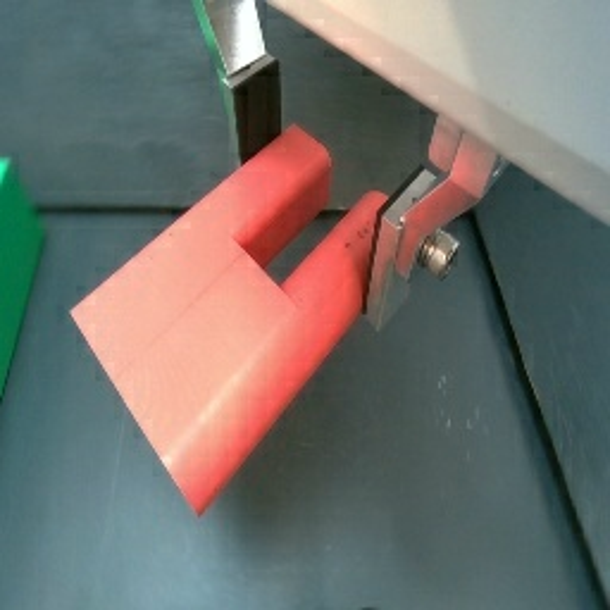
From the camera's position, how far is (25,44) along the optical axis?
0.262 meters

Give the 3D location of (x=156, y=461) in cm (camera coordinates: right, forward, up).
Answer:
(-8.0, 20.9, -6.6)

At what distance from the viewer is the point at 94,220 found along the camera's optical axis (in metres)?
0.287

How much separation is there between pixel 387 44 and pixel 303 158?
86 mm

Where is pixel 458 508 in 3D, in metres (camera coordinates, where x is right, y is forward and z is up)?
(0.089, 0.204, -0.085)

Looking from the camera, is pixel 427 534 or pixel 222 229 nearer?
pixel 222 229

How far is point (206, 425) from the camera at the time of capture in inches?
4.12

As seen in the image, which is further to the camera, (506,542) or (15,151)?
(15,151)

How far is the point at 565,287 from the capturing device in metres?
0.233

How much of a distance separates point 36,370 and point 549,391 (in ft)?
1.029

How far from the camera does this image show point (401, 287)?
131 millimetres

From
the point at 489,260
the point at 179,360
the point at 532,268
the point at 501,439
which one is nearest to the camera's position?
the point at 179,360

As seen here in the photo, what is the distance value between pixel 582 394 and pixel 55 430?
30.3 cm

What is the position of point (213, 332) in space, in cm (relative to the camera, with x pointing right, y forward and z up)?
(-2.7, 11.7, -0.6)

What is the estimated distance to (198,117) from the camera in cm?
27.4

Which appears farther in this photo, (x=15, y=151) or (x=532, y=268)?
(x=15, y=151)

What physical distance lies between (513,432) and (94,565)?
0.790ft

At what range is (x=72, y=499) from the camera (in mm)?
198

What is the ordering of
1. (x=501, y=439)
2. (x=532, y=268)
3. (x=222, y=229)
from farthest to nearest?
(x=532, y=268) > (x=501, y=439) > (x=222, y=229)

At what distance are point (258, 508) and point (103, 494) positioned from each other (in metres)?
0.084

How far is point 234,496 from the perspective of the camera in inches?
7.97

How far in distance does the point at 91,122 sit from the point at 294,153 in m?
0.197

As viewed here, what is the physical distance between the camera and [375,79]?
27.4 centimetres
